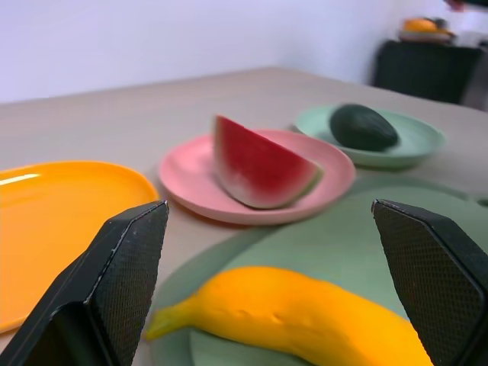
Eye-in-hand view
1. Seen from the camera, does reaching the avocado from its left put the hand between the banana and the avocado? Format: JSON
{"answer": "yes"}
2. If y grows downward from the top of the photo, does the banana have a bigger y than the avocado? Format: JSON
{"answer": "yes"}
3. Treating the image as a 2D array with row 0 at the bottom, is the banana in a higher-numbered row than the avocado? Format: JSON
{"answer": "no"}
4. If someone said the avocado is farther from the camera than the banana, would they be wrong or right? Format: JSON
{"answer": "right"}
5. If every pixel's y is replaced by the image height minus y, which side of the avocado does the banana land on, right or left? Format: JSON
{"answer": "left"}
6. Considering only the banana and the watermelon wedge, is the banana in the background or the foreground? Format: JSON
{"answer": "the foreground"}
